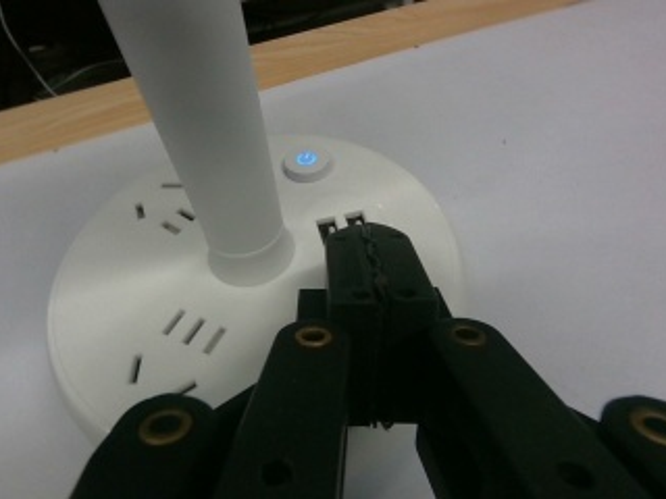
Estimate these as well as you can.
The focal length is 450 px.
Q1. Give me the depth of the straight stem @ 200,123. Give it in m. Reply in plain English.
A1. I'd estimate 0.086 m.

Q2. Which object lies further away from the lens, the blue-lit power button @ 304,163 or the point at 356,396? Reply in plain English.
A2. It would be the blue-lit power button @ 304,163.

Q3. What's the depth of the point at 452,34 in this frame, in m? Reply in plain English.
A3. Roughly 0.294 m from the viewpoint.

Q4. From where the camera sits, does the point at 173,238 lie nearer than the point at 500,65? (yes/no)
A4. yes

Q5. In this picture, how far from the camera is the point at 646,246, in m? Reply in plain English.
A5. Approximately 0.158 m.

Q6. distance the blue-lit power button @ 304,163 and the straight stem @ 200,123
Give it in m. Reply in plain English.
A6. Close to 0.064 m.

